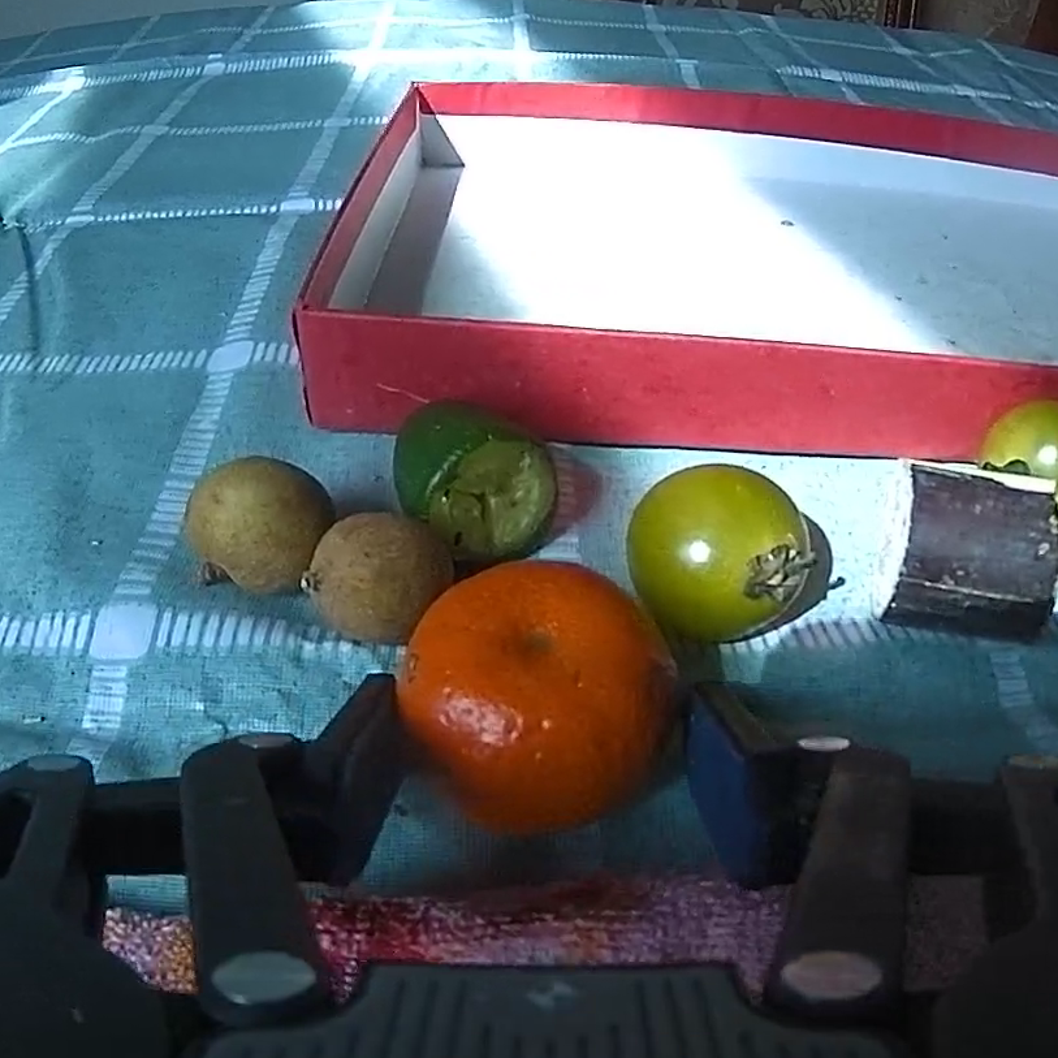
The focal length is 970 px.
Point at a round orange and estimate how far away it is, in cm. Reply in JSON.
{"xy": [535, 687], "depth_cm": 13.5}
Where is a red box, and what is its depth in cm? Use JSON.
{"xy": [608, 264], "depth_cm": 30.4}
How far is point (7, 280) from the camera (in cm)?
30.0
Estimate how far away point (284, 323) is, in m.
0.278
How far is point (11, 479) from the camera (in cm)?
21.6
